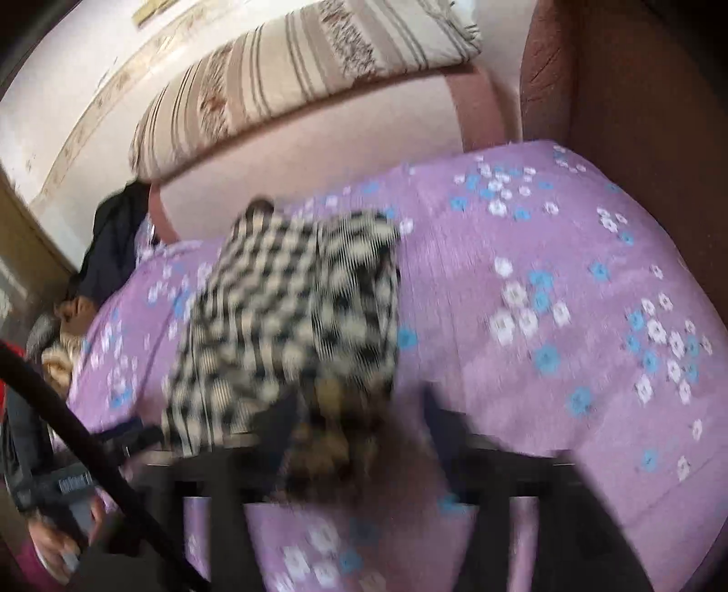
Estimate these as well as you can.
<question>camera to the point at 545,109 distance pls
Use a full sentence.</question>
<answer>The camera's distance to the point at 545,109 comes out to 33.5 centimetres.</answer>
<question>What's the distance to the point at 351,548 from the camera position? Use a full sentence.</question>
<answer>Relative to the camera, the point at 351,548 sits at a depth of 15.1 centimetres.</answer>
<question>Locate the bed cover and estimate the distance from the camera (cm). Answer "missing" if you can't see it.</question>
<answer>546,296, 21.4 centimetres</answer>
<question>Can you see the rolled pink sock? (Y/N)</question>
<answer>N</answer>
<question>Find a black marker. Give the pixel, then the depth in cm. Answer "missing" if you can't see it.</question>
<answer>missing</answer>
